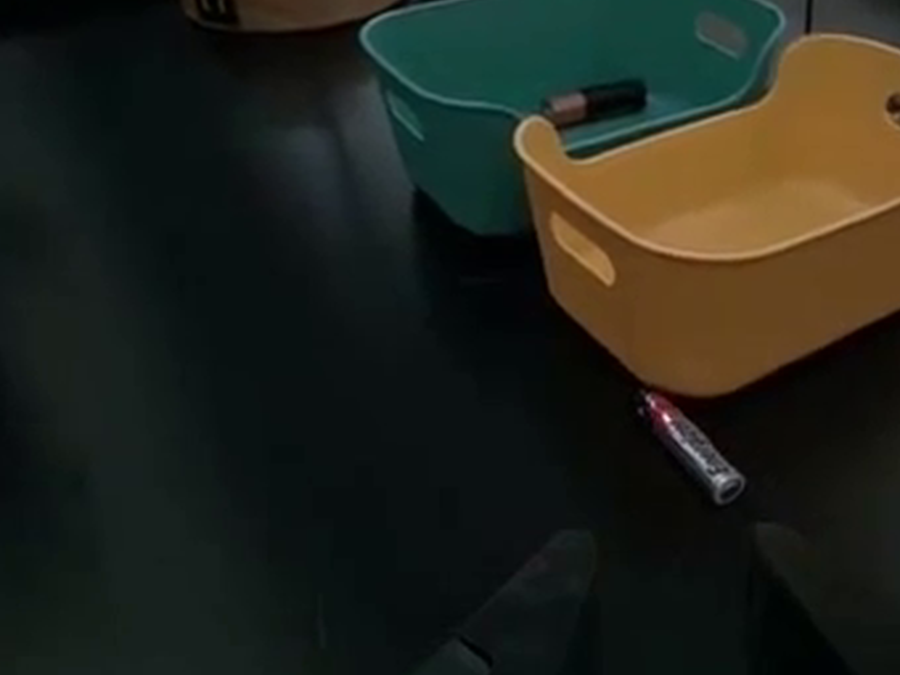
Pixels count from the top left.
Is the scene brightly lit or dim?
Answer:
The scene is dim, with much of the dark surface in shadow.
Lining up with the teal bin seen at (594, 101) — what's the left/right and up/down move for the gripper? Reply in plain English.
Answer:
0.1 inches to the left and 2.0 inches up in the tool frame.
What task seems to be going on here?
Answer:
Sorting batteries into bins
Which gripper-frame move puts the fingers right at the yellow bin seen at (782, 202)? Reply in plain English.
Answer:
2.9 inches to the right, 0.6 inches up and 10.1 inches forward to get there.
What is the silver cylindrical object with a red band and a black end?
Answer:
It looks like a battery.
